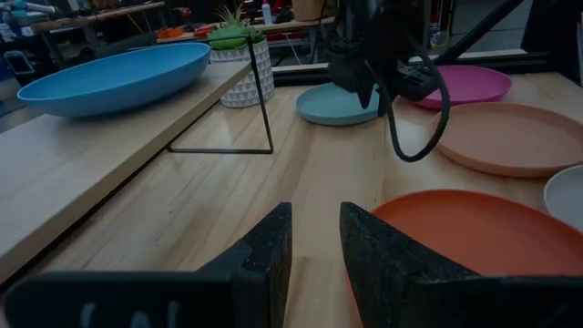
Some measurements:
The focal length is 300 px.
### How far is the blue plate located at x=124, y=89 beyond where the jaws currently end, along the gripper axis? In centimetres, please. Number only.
16.8

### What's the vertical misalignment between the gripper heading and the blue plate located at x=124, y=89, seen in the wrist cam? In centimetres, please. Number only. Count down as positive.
-3.2

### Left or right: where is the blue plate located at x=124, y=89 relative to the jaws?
left

